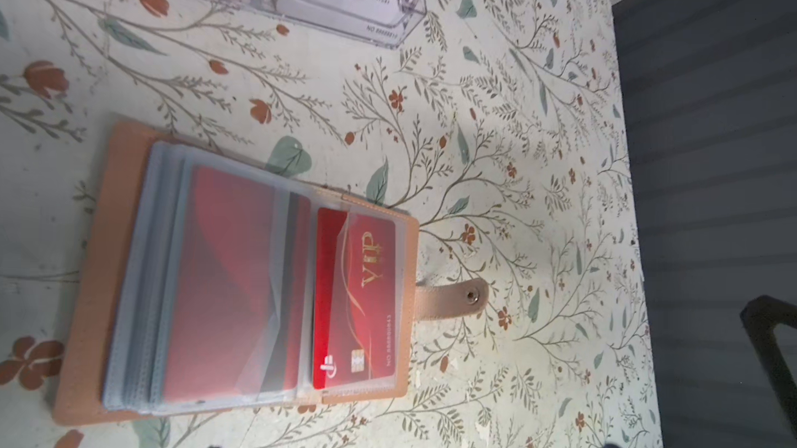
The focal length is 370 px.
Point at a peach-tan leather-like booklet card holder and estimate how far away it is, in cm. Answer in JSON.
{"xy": [252, 297], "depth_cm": 16.0}
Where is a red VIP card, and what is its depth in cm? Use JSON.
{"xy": [356, 322], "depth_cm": 20.3}
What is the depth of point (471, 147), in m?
0.304
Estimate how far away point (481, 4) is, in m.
0.334
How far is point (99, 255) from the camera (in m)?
0.134
